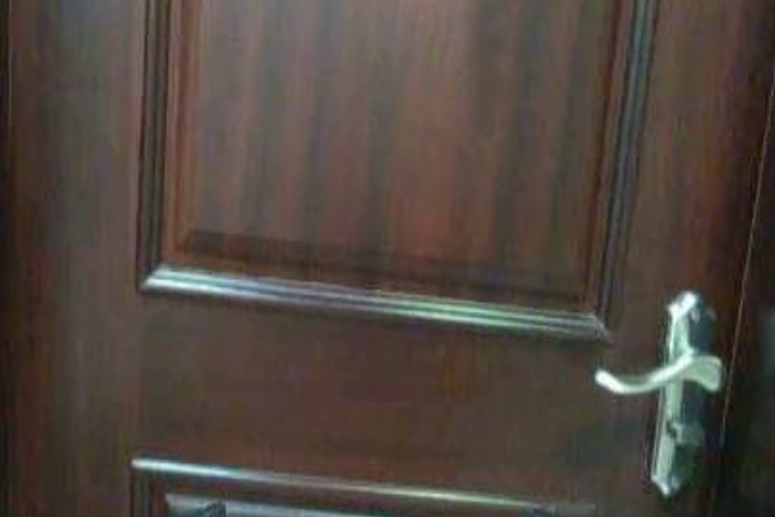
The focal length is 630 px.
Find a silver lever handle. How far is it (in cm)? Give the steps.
Position in the image: (703, 368)
Edge pixels: (595, 376), (723, 370)
Size in the image = √((723 - 595)² + (376 - 370)²) = 128 px
Physical size ≈ 11.4 cm
Depth = focal length × physical size / size in the image = 630 × 11.4 / 128 = 56.1 cm
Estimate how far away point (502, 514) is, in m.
0.591
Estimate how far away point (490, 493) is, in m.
0.589
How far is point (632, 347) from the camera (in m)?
0.575
